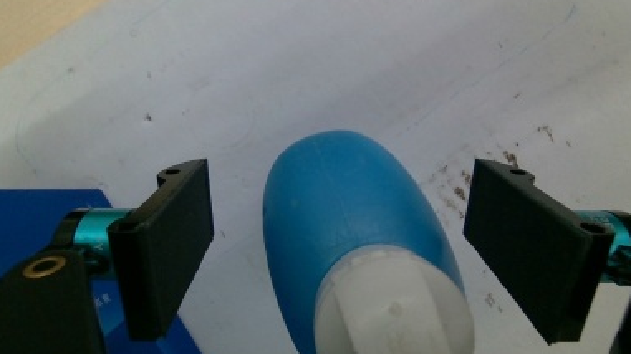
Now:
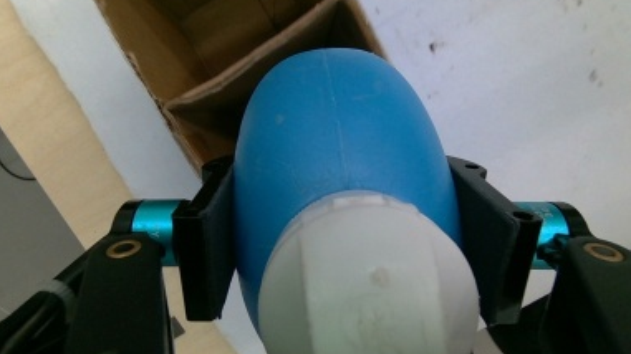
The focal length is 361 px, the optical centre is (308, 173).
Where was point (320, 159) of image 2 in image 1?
moved
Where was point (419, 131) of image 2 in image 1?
moved
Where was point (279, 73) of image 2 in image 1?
moved
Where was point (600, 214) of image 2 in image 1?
out of view
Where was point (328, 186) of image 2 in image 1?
moved
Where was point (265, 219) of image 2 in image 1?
on the gripper
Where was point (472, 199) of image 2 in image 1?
on the gripper
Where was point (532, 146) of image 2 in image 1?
out of view
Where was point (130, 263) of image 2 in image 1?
on the gripper
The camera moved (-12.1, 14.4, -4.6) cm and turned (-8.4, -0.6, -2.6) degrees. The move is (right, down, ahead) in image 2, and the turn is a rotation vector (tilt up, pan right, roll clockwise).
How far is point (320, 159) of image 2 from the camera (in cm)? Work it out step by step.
Match in image 1: it moved, so can't triangulate
Estimated depth ≈ 8.2 cm
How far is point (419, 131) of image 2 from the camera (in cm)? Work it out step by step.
Match in image 1: it moved, so can't triangulate
Estimated depth ≈ 9.3 cm
